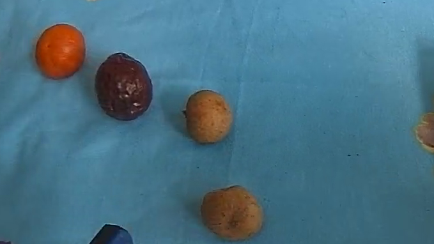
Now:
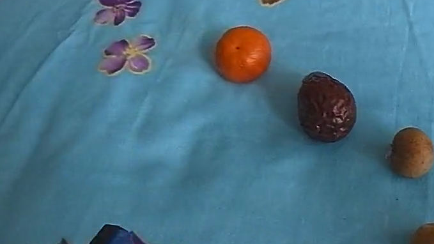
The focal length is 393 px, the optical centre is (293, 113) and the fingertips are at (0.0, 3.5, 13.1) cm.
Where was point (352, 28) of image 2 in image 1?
[168, 3]
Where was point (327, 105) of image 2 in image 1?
[112, 84]
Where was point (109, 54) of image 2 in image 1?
out of view
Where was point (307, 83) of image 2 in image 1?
[102, 66]
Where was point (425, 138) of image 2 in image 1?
[214, 99]
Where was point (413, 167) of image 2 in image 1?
[204, 130]
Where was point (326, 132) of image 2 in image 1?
[119, 110]
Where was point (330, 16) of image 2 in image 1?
out of view
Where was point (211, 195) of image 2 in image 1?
[30, 187]
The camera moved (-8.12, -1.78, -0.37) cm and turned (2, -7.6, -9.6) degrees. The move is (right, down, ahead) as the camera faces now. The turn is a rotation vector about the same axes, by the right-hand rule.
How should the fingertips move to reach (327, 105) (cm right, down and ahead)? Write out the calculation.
Match in image 1: (112, 84)
Lens distortion: too large to triangulate
Depth by eye ~ 20.2 cm
Right of the camera = (x - centre x) * depth / focal length = (327 - 293) * 20.2 / 393 = 1.7 cm
Down from the camera = (y - centre y) * depth / focal length = (105 - 113) * 20.2 / 393 = -0.4 cm
From the fingertips = (right, down, depth) - fingertips = (1.7, -0.4, 20.2) - (0.0, 3.5, 13.1) = (1.7, -3.9, 7.1) cm
Is that point where the fingertips would close? no
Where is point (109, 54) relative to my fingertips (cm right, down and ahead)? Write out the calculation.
Match in image 1: out of view, so can't triangulate
Depth by eye ~ 25.2 cm
Right of the camera ~ -12.9 cm
Down from the camera ~ -4.2 cm
From the fingertips = (right, down, depth) - fingertips = (-12.9, -4.2, 25.2) - (0.0, 3.5, 13.1) = (-12.9, -7.7, 12.1) cm
Is that point where the fingertips would close? no
